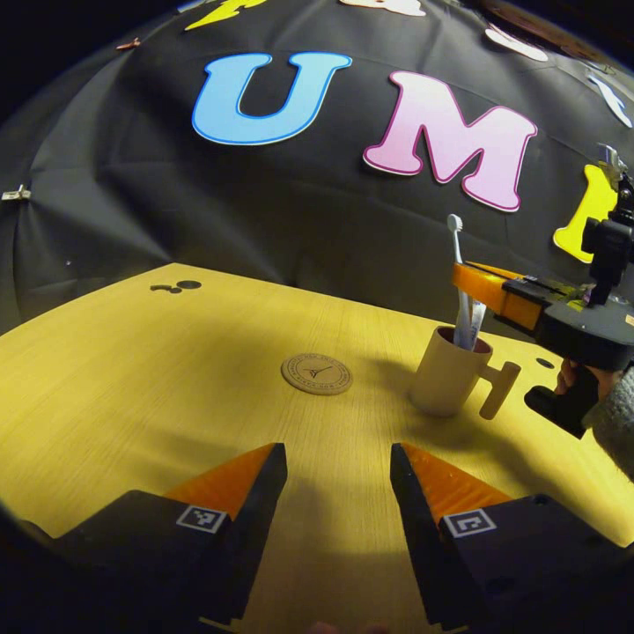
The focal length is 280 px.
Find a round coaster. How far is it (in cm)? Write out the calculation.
Location: (315, 373)
Opposite edges: (281, 367), (351, 381)
Apparent size = sqrt((351 - 281)**2 + (381 - 367)**2) = 71 px
Physical size ~ 9.6 cm
Distance from the camera = focal length * physical size / apparent size = 280 * 9.6 / 71 = 37.9 cm
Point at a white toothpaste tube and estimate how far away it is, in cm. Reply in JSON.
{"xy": [475, 323], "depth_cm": 31.5}
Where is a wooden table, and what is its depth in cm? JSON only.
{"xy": [135, 387], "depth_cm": 23.4}
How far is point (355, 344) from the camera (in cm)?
47.5
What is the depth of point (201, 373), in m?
0.299
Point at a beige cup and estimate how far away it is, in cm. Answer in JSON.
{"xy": [444, 383], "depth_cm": 32.0}
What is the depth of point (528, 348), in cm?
67.5
